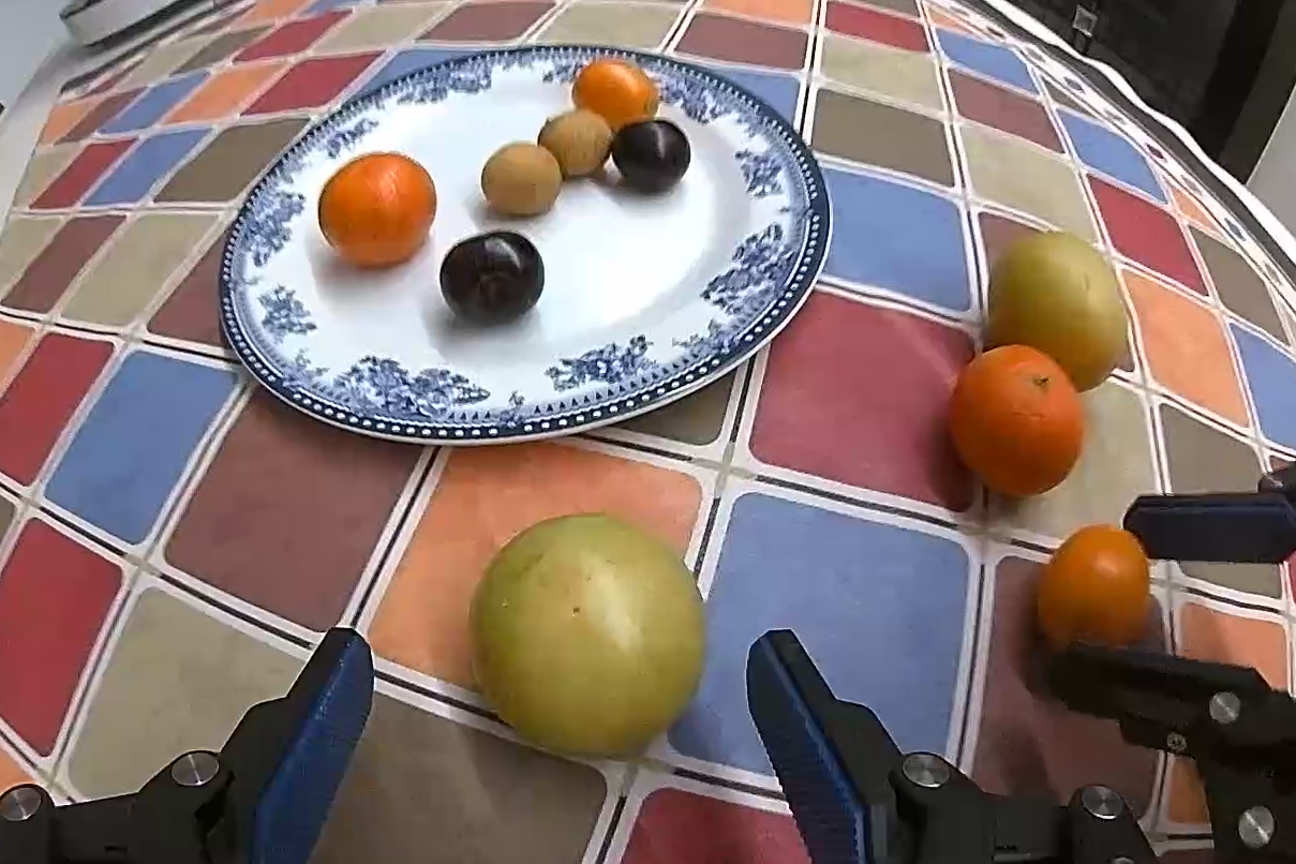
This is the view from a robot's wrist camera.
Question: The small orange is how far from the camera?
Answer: About 0.114 m.

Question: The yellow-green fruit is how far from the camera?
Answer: About 0.110 m.

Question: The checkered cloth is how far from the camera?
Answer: About 0.150 m.

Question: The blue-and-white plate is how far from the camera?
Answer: About 0.168 m.

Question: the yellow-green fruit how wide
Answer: About 0.044 m.

